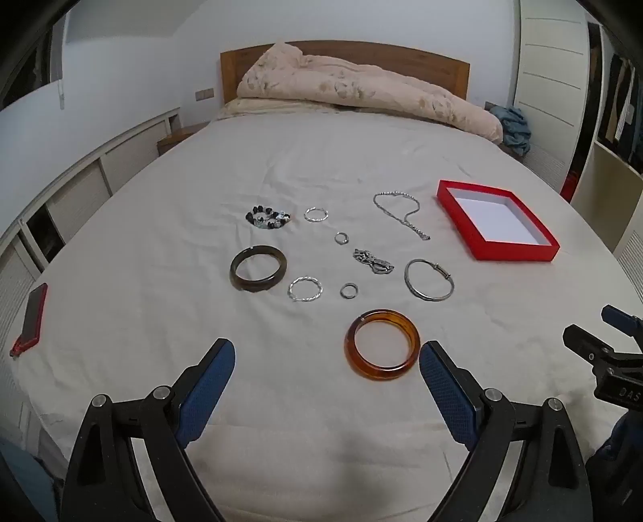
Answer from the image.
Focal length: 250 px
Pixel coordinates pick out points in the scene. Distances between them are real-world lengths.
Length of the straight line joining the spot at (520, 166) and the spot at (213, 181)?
around 121.8 cm
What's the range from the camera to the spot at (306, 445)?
around 16.8 cm
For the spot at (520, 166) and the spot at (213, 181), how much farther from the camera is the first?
around 27.4 cm
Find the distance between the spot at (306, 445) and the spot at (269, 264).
around 22.2 cm
